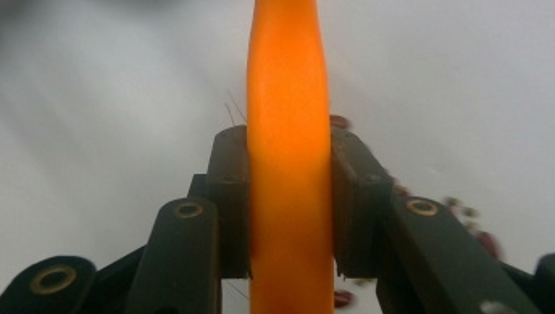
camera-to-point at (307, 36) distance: 78 mm
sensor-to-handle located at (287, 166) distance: 76 mm
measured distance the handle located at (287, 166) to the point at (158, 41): 151 mm
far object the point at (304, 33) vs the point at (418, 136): The point at (418, 136)
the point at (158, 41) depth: 193 mm
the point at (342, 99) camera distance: 187 mm
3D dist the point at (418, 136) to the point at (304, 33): 125 mm
